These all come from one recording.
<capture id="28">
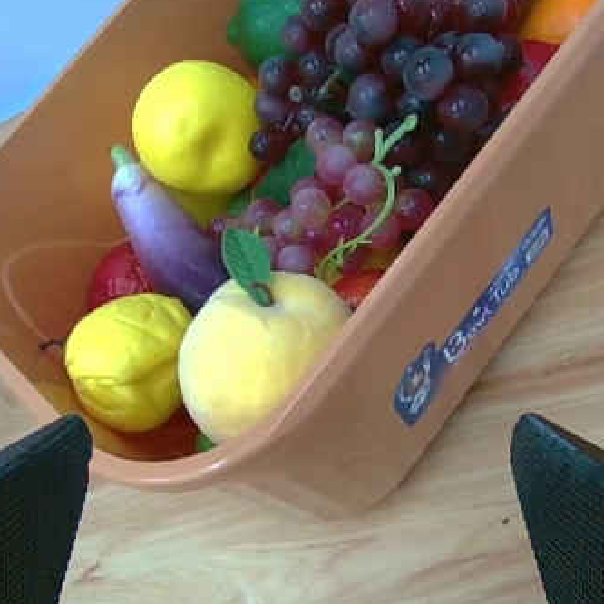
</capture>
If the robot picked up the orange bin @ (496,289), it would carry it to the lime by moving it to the left in the frame.
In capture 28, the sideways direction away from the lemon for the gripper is right.
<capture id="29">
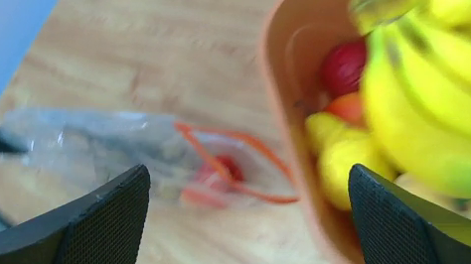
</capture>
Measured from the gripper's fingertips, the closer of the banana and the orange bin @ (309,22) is the banana.
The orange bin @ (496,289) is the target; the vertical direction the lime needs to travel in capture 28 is down.
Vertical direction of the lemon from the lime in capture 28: down
